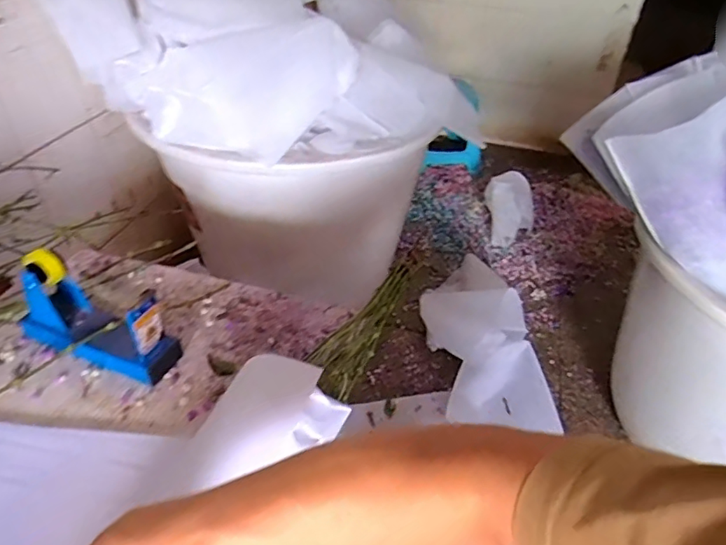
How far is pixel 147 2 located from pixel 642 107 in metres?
0.977

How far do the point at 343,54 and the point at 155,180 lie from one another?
0.727 metres

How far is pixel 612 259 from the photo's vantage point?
2.040m

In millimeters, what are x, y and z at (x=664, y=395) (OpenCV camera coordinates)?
(647, 264, 1139)

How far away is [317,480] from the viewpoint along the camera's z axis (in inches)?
12.36

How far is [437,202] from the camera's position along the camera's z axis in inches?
90.92

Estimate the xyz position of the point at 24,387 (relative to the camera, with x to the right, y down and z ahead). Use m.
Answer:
(-0.407, 0.137, 0.639)

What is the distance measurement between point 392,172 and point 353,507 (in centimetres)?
114.5

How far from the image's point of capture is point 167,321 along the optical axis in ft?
2.431

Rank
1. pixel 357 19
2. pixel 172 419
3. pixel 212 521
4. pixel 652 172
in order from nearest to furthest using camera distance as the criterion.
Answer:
pixel 212 521
pixel 172 419
pixel 652 172
pixel 357 19

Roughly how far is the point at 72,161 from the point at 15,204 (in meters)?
0.335

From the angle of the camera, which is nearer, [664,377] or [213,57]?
[213,57]

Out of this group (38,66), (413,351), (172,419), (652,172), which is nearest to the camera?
(172,419)

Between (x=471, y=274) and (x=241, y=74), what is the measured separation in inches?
41.40

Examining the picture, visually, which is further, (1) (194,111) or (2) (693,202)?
(1) (194,111)

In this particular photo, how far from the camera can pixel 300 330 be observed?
0.745 meters

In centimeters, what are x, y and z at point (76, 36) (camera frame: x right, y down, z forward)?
(-58.5, -48.1, 108.7)

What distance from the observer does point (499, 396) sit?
1.411 meters

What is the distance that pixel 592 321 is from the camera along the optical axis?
172.0cm

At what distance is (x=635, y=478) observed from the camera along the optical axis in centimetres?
24.5

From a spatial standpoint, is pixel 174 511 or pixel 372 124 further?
pixel 372 124

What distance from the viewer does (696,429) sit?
1.107 metres

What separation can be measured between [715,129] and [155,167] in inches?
52.93
